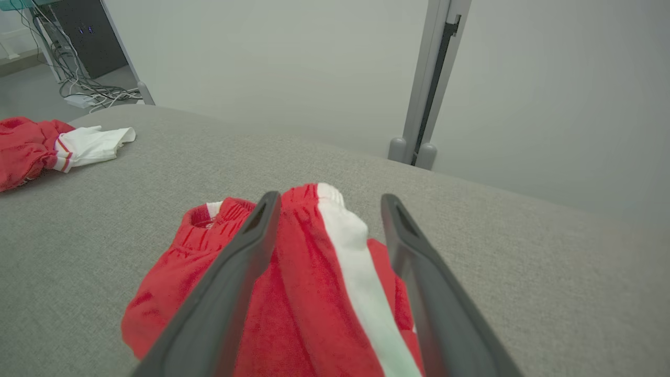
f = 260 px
<question>If I'm looking through this camera, how far away is the surface at x=102, y=73 in inches? No need to be exact.</question>
<answer>About 63 inches</answer>
<question>How far would I have to move to get from the surface at x=463, y=38 to the surface at x=102, y=73 in a straight line in inches? No need to be exact.</question>
<answer>About 85 inches</answer>
<question>Compare the depth of the surface at x=581, y=226 and the surface at x=65, y=363; which is closer to the camera?</question>
<answer>The surface at x=65, y=363</answer>
<question>dist the surface at x=95, y=229 to the surface at x=65, y=363 in inches? No need to be exact.</question>
<answer>About 5 inches</answer>
<question>What depth would a depth sensor at the camera report for the surface at x=95, y=229 in inches? No need to be exact.</question>
<answer>About 10 inches</answer>
<question>Please report the distance between the lens and the surface at x=463, y=38. [inches] No need to be exact.</question>
<answer>About 17 inches</answer>
